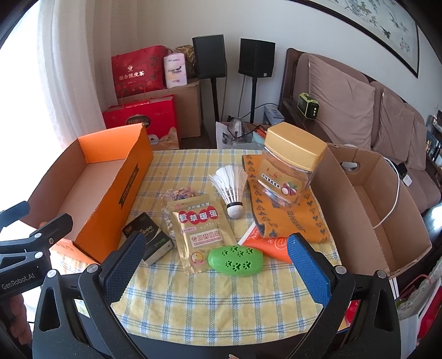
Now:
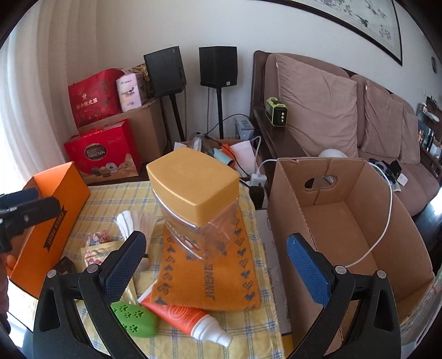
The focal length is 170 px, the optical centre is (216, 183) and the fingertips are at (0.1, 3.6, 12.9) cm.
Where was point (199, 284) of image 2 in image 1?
[290, 222]
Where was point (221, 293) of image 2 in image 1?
[307, 228]
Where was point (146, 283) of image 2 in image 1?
[242, 229]
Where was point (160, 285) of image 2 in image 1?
[268, 222]
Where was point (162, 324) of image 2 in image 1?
[264, 260]
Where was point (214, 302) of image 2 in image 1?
[305, 233]
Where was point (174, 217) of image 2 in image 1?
[286, 166]
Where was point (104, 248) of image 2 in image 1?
[196, 201]
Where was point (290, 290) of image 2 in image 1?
[337, 238]
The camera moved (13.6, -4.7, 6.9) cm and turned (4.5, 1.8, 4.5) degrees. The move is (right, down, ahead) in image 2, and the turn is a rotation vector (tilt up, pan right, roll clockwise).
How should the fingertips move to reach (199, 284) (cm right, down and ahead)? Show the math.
In image 1: (290, 222)
Lens distortion: too large to triangulate
Depth ≈ 18.0 cm
Right of the camera ≈ -2.1 cm
Down from the camera ≈ 12.2 cm
Offset = (right, down, depth) − fingertips = (-2.1, 12.2, 18.0) − (0.1, 3.6, 12.9) = (-2.2, 8.6, 5.1) cm
Between the fingers? no
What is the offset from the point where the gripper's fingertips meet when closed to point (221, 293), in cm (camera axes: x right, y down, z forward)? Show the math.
In image 1: (307, 228)
Lens distortion: too large to triangulate
Depth ≈ 16.6 cm
Right of the camera ≈ 0.6 cm
Down from the camera ≈ 12.7 cm
Offset = (right, down, depth) − fingertips = (0.6, 12.7, 16.6) − (0.1, 3.6, 12.9) = (0.5, 9.1, 3.7) cm
Between the fingers? no
